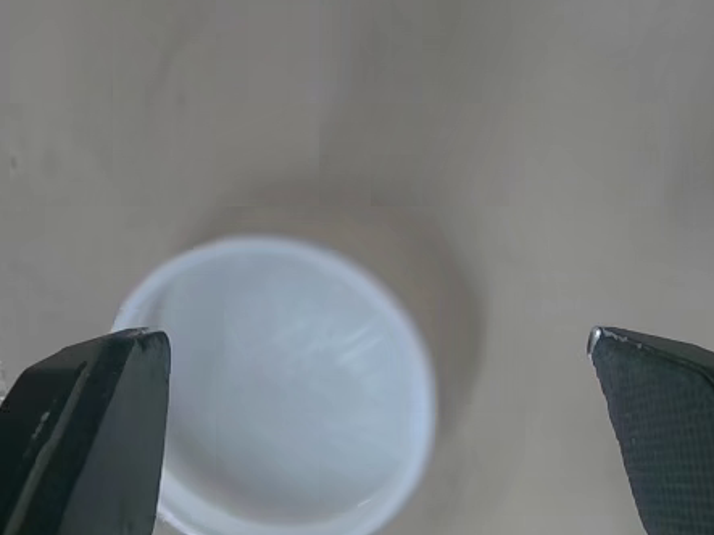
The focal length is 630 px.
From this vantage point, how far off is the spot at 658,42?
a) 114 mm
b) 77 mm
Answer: a)
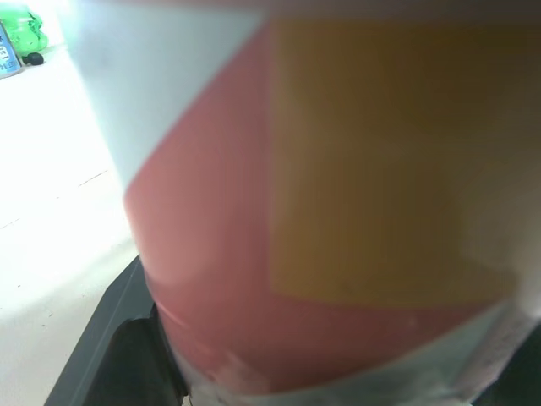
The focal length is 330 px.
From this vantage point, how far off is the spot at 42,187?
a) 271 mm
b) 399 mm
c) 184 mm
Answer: c)
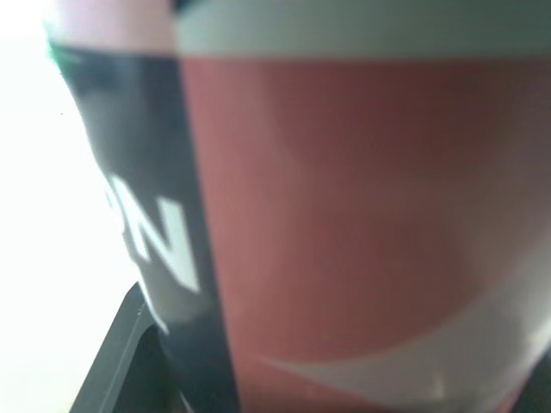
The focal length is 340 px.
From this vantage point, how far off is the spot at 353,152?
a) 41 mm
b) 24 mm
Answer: a)
